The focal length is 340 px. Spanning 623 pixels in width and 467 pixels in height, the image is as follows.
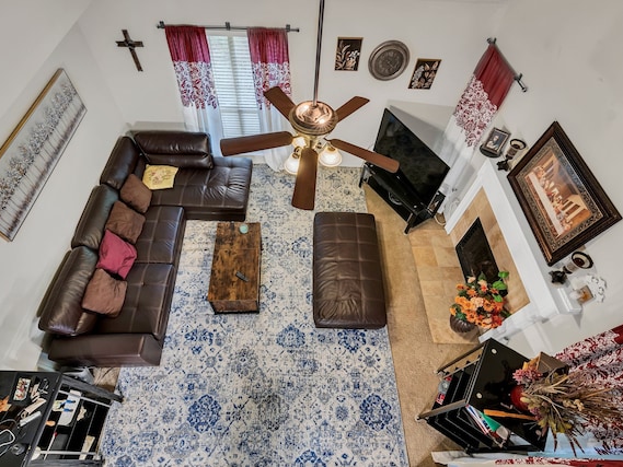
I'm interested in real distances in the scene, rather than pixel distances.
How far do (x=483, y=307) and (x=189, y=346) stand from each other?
297cm

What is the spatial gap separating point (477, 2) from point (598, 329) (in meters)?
3.18

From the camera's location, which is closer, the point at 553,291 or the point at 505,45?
the point at 553,291

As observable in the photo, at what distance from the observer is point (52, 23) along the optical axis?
2584mm

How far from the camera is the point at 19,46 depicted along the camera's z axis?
2301mm

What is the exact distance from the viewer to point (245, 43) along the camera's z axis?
12.5 ft

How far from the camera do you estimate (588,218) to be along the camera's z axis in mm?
2380

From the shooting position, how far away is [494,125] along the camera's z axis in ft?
12.1

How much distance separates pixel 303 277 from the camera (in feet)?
13.5

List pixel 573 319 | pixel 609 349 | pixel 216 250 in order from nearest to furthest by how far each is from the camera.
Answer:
pixel 609 349, pixel 573 319, pixel 216 250

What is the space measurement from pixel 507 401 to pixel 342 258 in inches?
80.1

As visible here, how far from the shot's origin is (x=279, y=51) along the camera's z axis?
376 centimetres

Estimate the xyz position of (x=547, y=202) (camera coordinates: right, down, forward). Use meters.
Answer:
(1.89, -0.25, 2.75)

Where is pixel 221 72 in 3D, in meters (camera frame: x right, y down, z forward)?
(-1.09, -1.94, 4.09)

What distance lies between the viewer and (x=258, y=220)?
4.56 meters

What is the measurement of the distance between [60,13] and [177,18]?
115 centimetres

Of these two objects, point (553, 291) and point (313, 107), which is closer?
point (313, 107)

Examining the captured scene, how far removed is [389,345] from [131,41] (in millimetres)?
4316

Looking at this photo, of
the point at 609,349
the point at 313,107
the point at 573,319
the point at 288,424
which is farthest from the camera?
the point at 288,424

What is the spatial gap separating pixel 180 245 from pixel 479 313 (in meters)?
3.40

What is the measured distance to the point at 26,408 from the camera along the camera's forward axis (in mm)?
2230

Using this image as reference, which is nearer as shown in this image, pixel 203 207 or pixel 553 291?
pixel 553 291

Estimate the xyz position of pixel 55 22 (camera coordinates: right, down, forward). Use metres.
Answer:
(-2.00, -1.65, 2.62)
